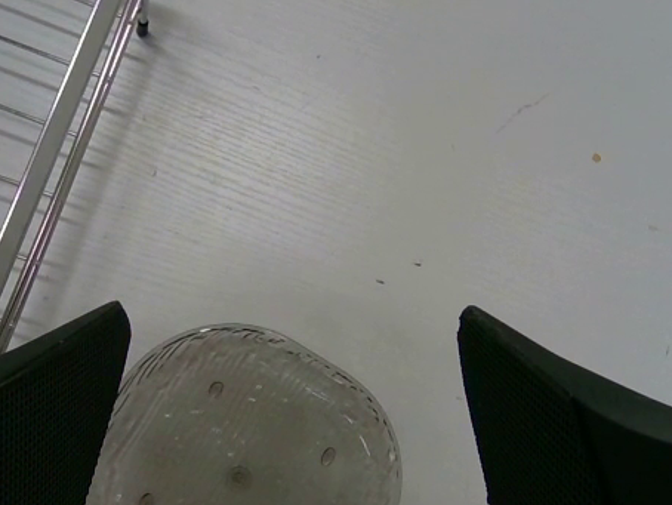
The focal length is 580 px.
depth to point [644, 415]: 8 cm.
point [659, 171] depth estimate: 34 cm.
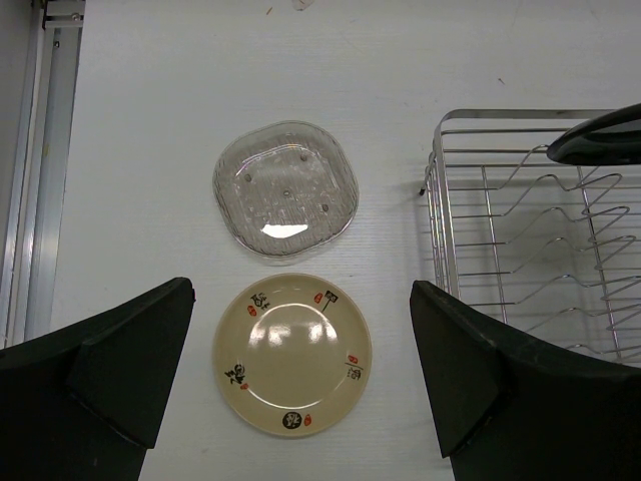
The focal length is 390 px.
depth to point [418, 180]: 44 cm.
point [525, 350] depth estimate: 8 cm.
